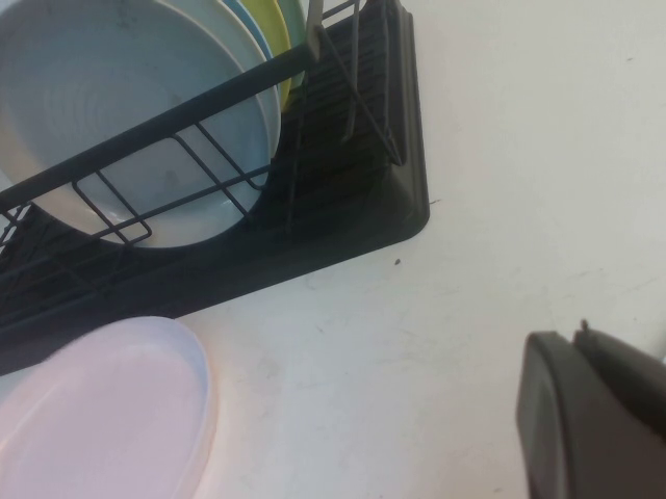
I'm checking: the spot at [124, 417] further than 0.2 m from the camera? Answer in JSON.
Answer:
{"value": true}
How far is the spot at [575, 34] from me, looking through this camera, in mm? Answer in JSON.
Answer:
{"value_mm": 425}
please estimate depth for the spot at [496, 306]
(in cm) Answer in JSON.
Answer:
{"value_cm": 30.3}
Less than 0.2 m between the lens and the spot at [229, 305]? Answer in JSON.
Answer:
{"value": false}
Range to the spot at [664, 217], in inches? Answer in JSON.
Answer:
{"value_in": 11.4}
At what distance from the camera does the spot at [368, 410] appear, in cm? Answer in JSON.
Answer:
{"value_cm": 30.3}
